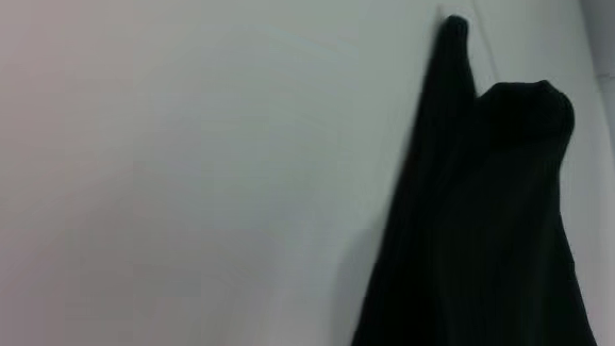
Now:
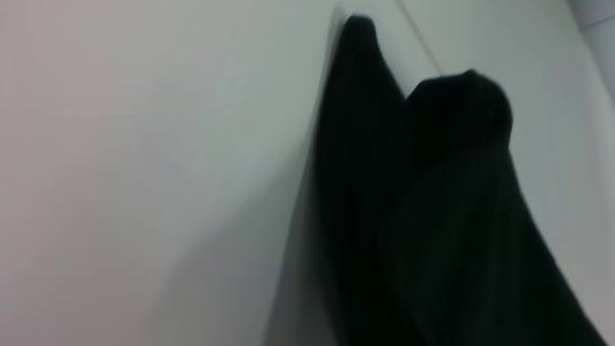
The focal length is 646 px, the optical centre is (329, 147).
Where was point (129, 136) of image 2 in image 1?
[314, 73]
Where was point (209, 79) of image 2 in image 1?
[359, 43]
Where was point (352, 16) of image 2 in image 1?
[452, 16]
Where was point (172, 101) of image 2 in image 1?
[338, 54]
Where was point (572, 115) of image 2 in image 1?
[583, 155]
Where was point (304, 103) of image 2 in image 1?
[411, 82]
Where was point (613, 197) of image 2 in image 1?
[604, 239]
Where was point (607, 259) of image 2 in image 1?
[593, 292]
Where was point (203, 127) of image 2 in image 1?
[353, 80]
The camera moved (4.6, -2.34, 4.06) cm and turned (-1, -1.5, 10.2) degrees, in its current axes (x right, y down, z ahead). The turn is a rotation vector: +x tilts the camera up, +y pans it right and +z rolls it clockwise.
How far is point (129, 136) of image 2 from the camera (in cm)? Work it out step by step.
Match in image 1: (314, 73)
Lens distortion: small
Corrected for the turn = (314, 73) rotated by (1, 1.5, -10.2) degrees = (317, 64)
Parallax in x = 317 - 129 = 188 px
Pixels from centre = 317 - 329 = -12 px
Depth = (focal length × move right - pixels from centre × move ahead) / parallax = (646 × 4.6 - (-12) × 4.06) / 188 = (2971.6 - (-48.72)) / 188 = 3020.32 / 188 = 16.1 cm
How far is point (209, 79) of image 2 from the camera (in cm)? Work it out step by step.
Match in image 1: (359, 43)
Lens distortion: small
Corrected for the turn = (359, 43) rotated by (1, 1.5, -10.2) degrees = (356, 26)
Parallax in x = 356 - 209 = 147 px
Pixels from centre = 356 - 329 = 27 px
Depth = (focal length × move right - pixels from centre × move ahead) / parallax = (646 × 4.6 - 27 × 4.06) / 147 = (2971.6 - 109.62) / 147 = 2861.98 / 147 = 19.5 cm
